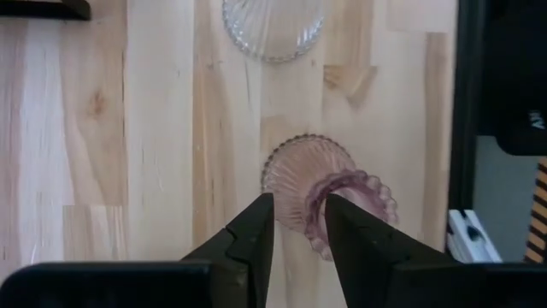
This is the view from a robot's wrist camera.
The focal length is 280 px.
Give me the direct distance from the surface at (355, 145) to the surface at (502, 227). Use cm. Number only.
15.4
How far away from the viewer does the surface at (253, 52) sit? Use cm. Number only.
20.4
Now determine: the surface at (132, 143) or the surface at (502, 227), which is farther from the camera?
surface at (502, 227)
